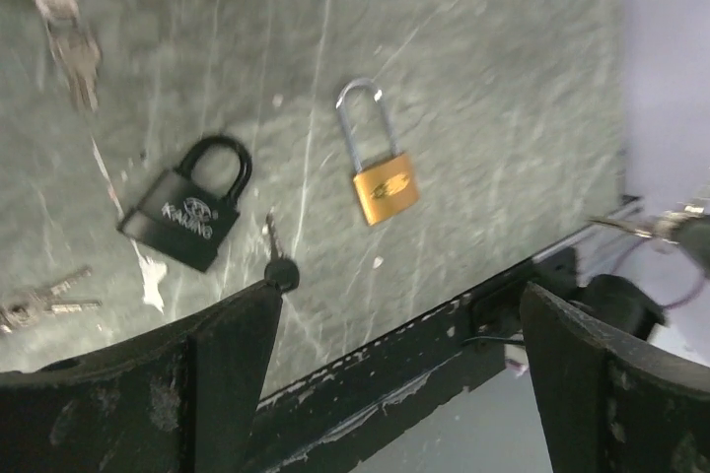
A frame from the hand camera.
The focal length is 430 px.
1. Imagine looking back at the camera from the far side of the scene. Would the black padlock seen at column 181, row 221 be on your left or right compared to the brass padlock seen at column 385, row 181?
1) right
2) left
1)
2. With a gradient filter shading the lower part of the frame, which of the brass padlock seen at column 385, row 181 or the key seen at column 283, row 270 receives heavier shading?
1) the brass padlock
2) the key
2)
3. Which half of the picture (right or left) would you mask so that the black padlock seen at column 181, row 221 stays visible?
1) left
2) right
2)
